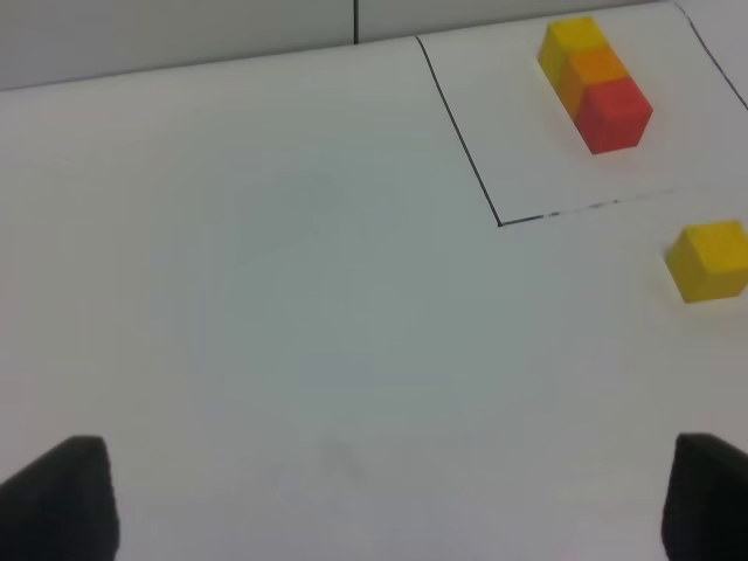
- sideways offset of the yellow cube at (707, 260) from fingertips: right: 215 mm
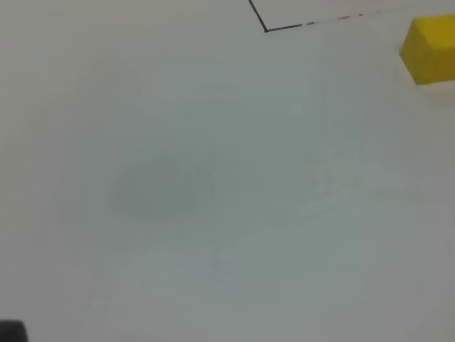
- sideways offset of the yellow cube at (439, 45) from fingertips: right: 155 mm
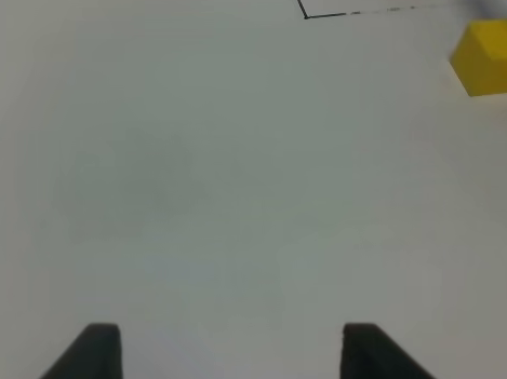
- sideways offset of the yellow cube at (493, 58) from fingertips: right: 195 mm
